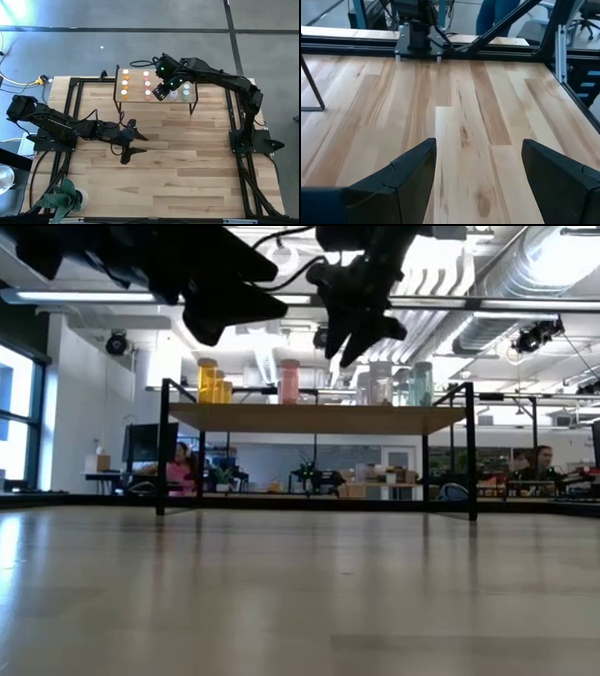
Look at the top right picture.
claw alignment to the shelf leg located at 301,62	25.8 cm to the left; 2.5 cm up
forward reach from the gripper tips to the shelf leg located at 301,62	21.4 cm
